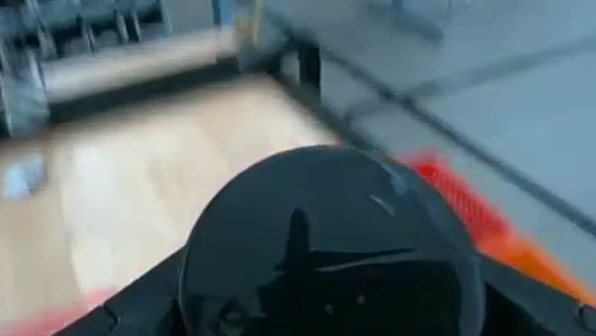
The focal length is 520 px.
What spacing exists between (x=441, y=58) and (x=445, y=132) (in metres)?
0.708

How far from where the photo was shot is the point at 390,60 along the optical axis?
8.773 ft

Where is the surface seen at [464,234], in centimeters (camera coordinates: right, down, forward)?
(2.4, 1.0, 7.6)

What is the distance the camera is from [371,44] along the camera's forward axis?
2826 mm

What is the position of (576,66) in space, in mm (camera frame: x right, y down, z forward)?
(1345, -492, 2582)

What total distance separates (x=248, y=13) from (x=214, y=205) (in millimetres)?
3300

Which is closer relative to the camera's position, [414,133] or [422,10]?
[414,133]

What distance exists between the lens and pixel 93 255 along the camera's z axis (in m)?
0.443

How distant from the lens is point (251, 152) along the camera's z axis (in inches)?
22.34

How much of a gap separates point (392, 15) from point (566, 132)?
4.467 feet

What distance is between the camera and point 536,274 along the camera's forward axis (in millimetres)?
365

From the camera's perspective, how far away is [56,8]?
1.945 meters

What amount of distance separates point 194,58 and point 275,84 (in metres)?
0.137

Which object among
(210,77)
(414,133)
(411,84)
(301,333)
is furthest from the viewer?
(411,84)

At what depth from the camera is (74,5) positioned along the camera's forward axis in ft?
6.444

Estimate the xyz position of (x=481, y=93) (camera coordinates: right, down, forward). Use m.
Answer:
(0.823, -0.334, 2.380)

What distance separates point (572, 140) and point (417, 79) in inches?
28.61

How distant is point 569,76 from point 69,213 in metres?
2.542

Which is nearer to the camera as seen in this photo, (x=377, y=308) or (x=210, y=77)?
(x=377, y=308)

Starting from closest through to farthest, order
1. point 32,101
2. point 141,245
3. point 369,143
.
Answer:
1. point 141,245
2. point 369,143
3. point 32,101

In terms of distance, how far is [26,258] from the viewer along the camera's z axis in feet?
1.440

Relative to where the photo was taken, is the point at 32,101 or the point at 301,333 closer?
the point at 301,333

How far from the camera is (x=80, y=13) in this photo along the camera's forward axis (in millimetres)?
1985
